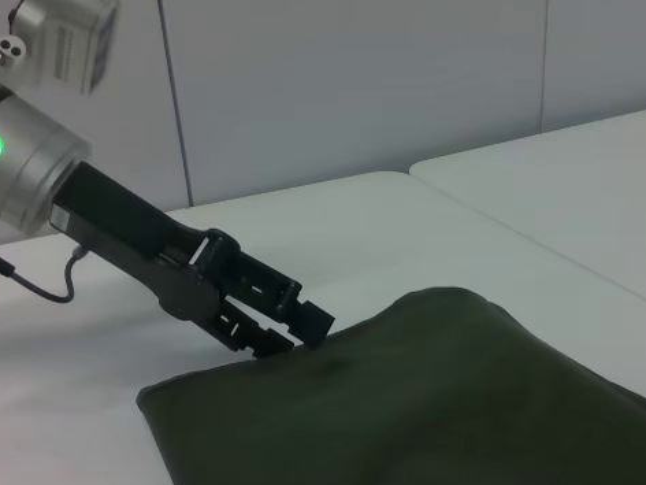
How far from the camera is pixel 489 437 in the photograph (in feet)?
1.327

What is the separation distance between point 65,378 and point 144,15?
1.066 feet

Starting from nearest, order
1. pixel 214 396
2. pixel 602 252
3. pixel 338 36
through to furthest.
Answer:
pixel 214 396
pixel 602 252
pixel 338 36

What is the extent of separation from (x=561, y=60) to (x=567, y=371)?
1.675ft

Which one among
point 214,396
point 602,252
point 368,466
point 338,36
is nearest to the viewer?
point 368,466

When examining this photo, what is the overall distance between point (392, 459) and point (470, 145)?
530 mm

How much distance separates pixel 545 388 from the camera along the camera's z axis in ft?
1.443

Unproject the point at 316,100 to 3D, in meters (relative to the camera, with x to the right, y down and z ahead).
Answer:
(-0.006, -0.131, 0.773)

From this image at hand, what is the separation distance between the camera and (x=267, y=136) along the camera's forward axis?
0.765m

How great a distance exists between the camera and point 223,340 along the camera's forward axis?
48.8cm

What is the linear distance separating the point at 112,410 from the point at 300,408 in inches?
4.22

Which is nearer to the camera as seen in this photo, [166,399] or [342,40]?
[166,399]

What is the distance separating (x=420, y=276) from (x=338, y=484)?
235 mm

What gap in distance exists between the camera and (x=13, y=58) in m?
0.452

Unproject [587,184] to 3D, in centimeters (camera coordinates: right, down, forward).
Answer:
(23.5, -5.2, 73.5)

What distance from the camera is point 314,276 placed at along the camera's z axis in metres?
0.601

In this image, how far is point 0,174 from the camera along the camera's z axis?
0.422m

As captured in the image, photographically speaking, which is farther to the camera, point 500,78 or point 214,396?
point 500,78

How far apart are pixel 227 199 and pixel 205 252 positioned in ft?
1.038

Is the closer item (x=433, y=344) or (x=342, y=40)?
(x=433, y=344)

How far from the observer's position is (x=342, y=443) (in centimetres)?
40.5

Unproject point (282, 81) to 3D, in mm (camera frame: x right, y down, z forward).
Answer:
(-36, -144, 752)

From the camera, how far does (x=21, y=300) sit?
1.958 ft
